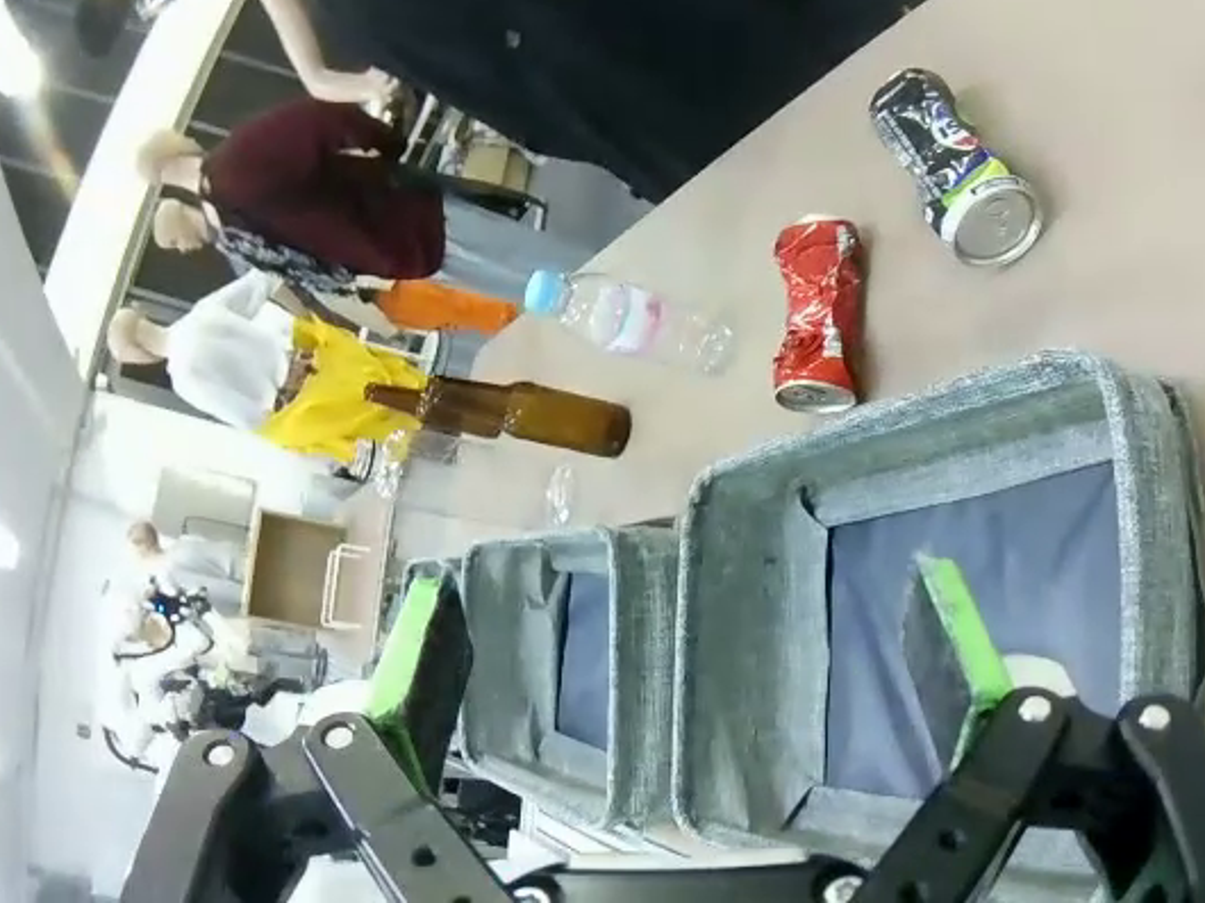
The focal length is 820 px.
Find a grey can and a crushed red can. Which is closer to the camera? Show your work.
Grey can: at (983, 208), depth ≈ 39.1 cm
Crushed red can: at (815, 253), depth ≈ 52.3 cm
Compare the depths: 39.1 < 52.3
Closer to the camera: grey can
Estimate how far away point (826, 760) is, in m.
0.439
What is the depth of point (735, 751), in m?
0.452
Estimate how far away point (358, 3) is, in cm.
75.3
